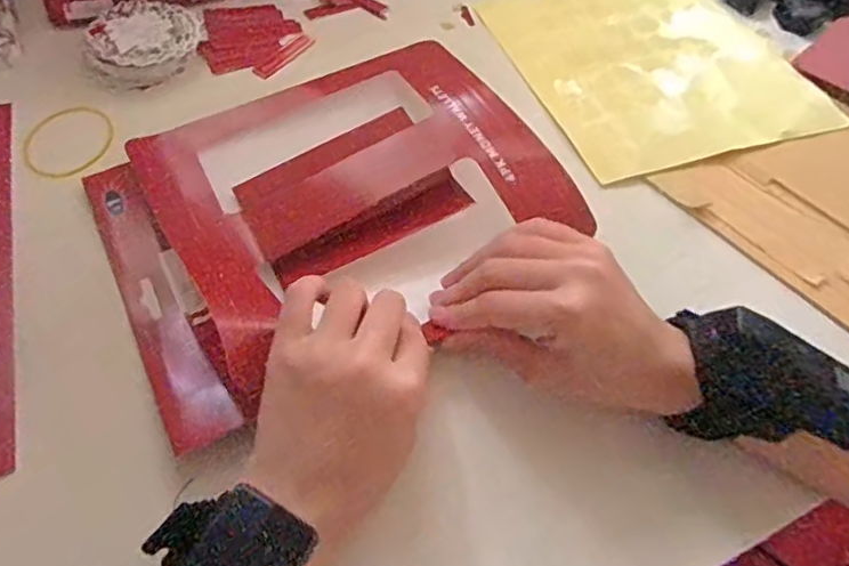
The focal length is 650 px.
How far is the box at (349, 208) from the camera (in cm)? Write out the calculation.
Edge pixels: (150, 388), (559, 159)
Physical size ≈ 28.0 cm
Size in the image = √((559 - 150)² + (388 - 159)²) = 469 px
Distance = focal length × physical size / size in the image = 650 × 28.0 / 469 = 38.8 cm
